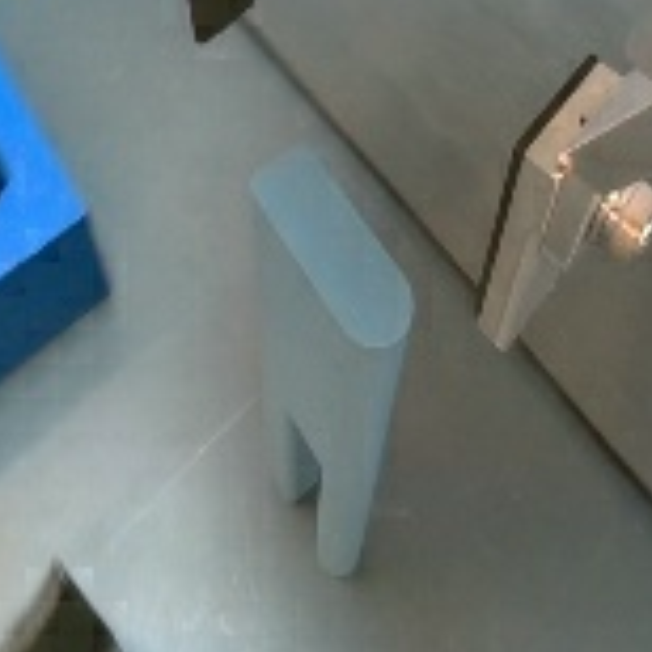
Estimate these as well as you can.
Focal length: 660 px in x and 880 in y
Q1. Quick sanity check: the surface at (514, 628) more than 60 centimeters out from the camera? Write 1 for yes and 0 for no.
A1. 0

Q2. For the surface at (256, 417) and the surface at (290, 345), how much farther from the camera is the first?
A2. 11.5 centimeters

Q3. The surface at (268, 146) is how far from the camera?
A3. 38.0 centimeters

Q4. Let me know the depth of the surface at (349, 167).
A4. 37.6 centimeters

